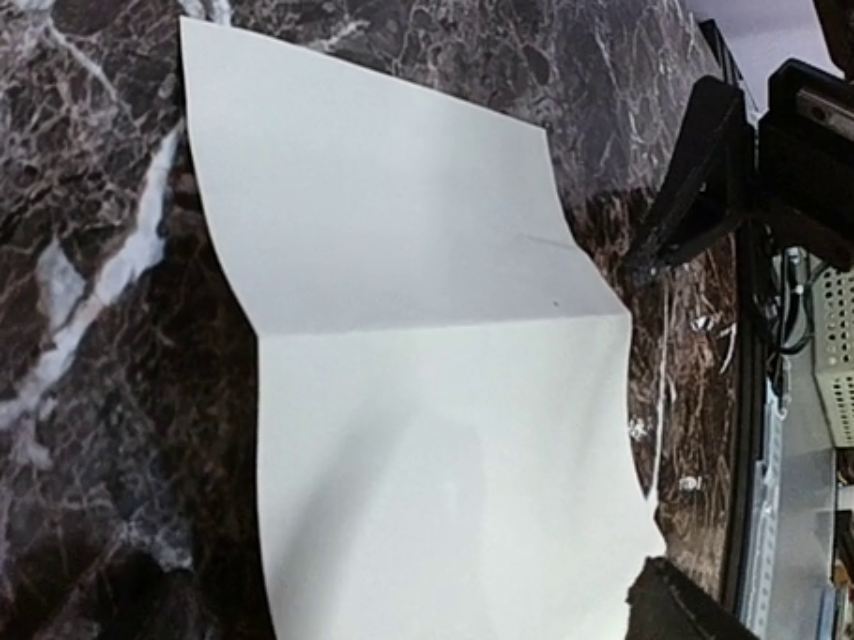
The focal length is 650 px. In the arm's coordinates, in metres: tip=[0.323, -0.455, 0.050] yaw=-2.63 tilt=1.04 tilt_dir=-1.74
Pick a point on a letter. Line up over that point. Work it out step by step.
Letter: at (421, 428)
Going straight down, the gripper lands at: (330, 583)
Error right in the picture ~ 0.025 m
Error up in the picture ~ 0.031 m
Picture right, in the arm's axes = (cos(yaw), sin(yaw)) = (cos(-2.63), sin(-2.63)) = (-0.872, -0.490)
Picture up, in the arm's axes = (-sin(yaw), cos(yaw)) = (0.490, -0.872)
Move = error right * picture right + error up * picture up = 0.025 * (-0.872, -0.490) + 0.031 * (0.490, -0.872) = (-0.007, -0.039) m
New position = tip + move = (0.323, -0.455) + (-0.007, -0.039) = (0.316, -0.494) m
Distance to move = sqrt((-0.007)**2 + (-0.039)**2) = 0.040 m
Lined up before the move (within 0.02 m)? 0.040 >= 0.02, so no
